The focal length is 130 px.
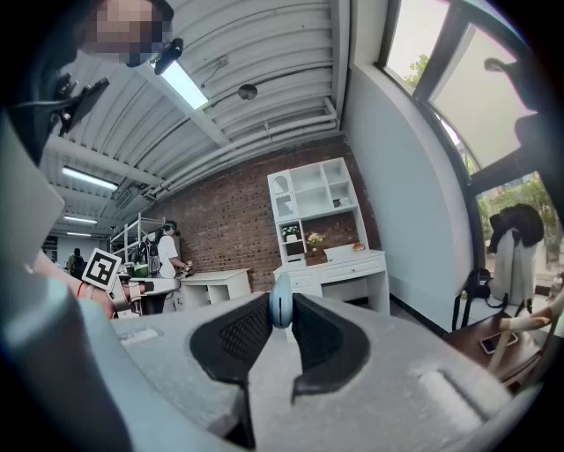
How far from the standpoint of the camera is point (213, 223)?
216.9cm

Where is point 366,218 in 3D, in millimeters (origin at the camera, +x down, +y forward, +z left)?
(-105, 1680, -1164)

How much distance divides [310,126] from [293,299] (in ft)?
7.32

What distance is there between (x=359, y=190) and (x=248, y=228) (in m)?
1.76

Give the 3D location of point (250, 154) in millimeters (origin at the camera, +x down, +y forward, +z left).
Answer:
(-1192, 2011, 534)

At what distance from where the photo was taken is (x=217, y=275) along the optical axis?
1.57 m

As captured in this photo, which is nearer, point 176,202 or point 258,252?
point 258,252

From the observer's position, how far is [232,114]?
5.323ft

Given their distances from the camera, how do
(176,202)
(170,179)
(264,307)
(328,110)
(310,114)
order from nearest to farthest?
1. (264,307)
2. (328,110)
3. (310,114)
4. (170,179)
5. (176,202)

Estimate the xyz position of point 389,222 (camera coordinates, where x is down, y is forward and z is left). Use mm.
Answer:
(-36, 1295, -1239)

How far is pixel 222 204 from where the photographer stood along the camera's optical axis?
217.5cm

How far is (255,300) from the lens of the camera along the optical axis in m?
0.09

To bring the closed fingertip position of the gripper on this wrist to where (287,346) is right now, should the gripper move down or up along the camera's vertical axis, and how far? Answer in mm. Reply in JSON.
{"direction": "down", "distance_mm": 1134}

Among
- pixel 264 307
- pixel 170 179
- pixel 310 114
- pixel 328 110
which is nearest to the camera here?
pixel 264 307

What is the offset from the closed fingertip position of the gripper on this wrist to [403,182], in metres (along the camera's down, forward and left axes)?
(-0.452, 0.828, -1.104)

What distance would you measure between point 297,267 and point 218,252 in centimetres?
148.8

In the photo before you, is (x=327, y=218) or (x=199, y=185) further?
(x=199, y=185)

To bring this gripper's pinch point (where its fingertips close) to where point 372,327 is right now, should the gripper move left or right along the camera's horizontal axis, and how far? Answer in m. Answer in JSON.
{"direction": "right", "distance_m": 0.051}

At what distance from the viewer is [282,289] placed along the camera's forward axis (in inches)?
3.98

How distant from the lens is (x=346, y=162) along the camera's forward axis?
182.3 centimetres

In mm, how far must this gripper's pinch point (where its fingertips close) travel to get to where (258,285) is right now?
1991

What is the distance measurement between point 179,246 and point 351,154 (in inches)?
137.20

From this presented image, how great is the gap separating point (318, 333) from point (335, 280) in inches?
45.01

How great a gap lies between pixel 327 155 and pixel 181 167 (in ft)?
9.35

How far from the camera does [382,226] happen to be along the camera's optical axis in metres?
1.47

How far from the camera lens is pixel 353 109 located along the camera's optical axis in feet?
4.30

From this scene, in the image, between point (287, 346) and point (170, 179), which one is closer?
point (287, 346)
